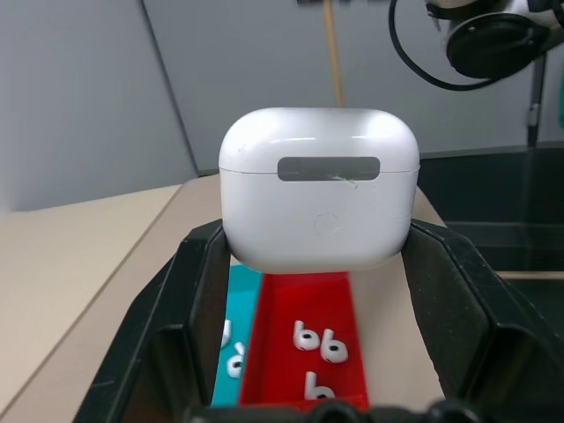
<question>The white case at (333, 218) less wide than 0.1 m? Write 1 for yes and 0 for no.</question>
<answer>1</answer>
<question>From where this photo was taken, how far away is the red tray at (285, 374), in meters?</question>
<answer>0.241 m</answer>
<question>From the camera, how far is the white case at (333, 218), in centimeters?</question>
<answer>8.7 cm</answer>
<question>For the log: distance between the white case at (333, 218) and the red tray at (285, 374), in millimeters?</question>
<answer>189 mm</answer>
